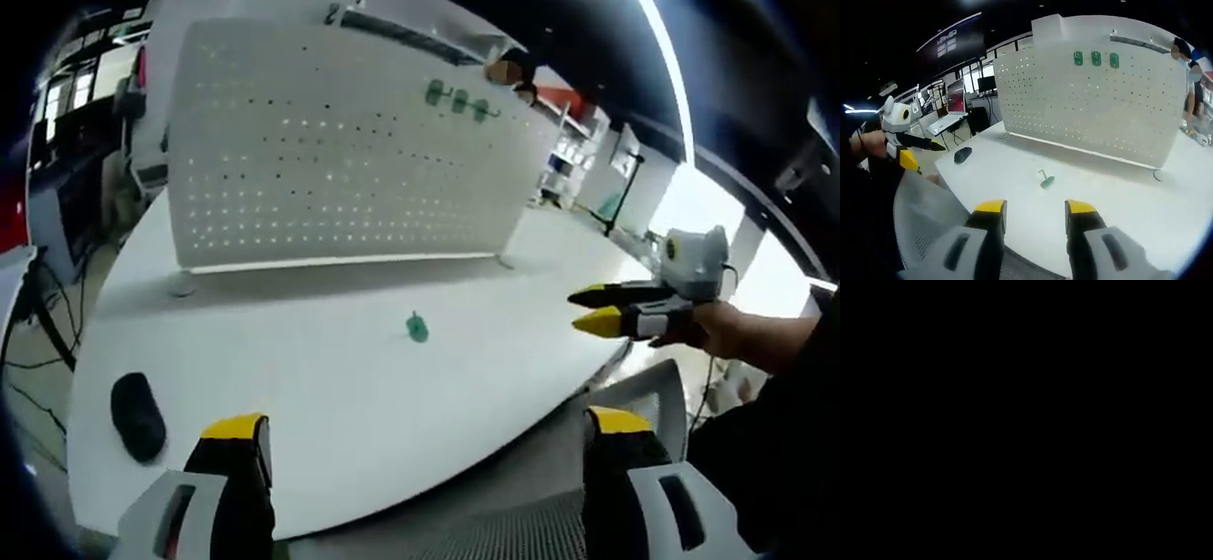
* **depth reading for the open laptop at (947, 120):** 66.3 cm
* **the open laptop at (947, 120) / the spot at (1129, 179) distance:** 97.5 cm
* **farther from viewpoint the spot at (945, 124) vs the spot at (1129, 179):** The spot at (945, 124)
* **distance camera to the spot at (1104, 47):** 21.2 cm
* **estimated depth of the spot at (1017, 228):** 21.8 cm
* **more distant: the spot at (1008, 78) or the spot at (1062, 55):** The spot at (1008, 78)
